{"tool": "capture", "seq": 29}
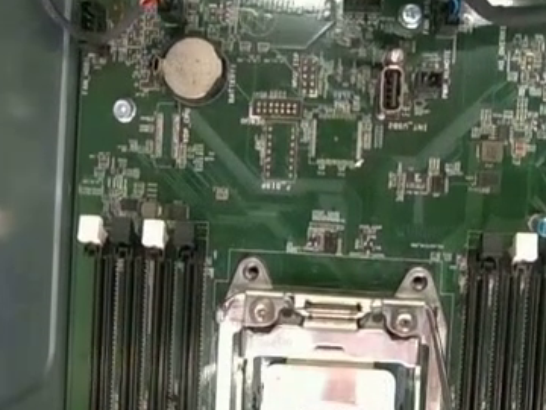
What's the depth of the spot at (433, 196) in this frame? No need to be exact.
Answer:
roughly 8 inches
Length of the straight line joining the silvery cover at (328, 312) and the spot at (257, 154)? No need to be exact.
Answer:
roughly 2 inches
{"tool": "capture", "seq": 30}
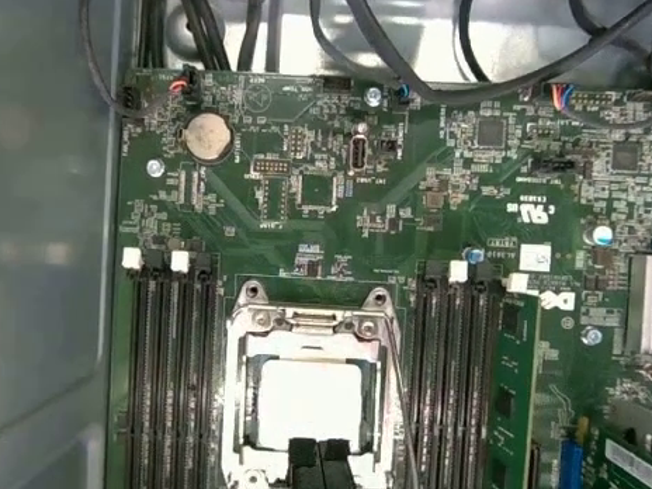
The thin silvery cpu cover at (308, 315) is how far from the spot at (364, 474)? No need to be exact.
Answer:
roughly 3 inches
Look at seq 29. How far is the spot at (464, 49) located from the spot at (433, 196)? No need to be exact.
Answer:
roughly 2 inches
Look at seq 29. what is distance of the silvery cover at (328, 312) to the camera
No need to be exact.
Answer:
roughly 8 inches
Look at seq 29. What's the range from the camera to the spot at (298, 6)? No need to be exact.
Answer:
roughly 8 inches
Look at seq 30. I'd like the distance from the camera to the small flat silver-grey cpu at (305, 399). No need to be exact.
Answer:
roughly 9 inches
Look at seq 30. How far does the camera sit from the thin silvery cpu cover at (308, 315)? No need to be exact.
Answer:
roughly 9 inches
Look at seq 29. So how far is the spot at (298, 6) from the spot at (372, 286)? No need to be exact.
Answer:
roughly 4 inches
